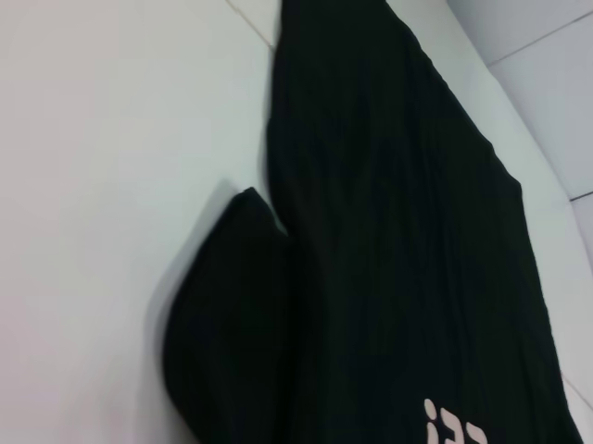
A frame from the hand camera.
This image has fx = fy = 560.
Operator: how far the shirt located at (388,258) from the spot at (290,250)
[centimeters] Leave out the unit.
Robot: 11.6
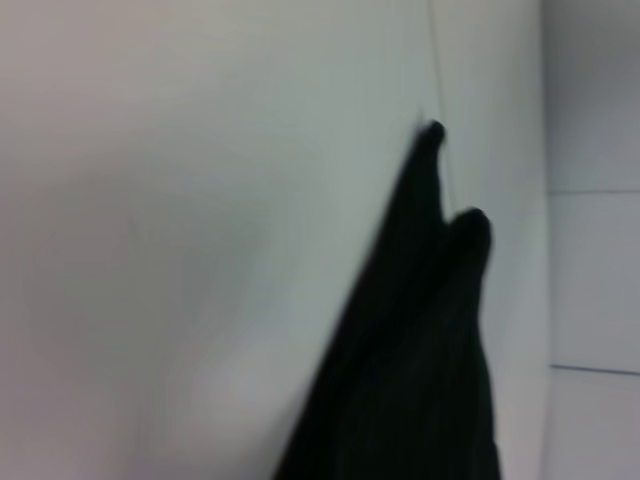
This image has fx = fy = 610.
Operator: how far the spot at (159,303) from the spot at (571,268)
[centimeters] Leave out the unit.
Robot: 106.9
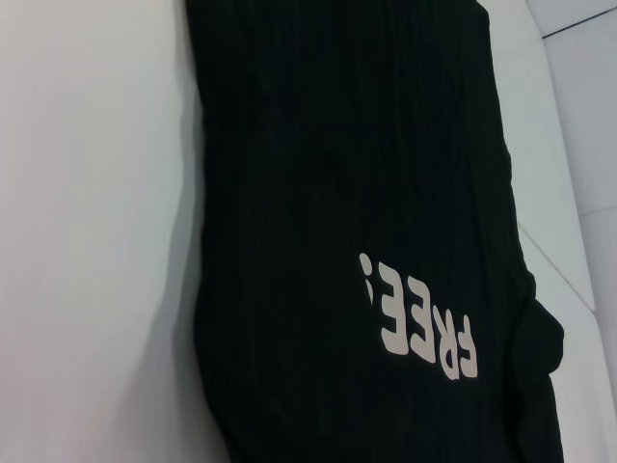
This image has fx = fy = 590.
Operator: how far the spot at (262,157) from the shirt located at (338,192)
[centimeters] Leave out the unit.
Robot: 7.6
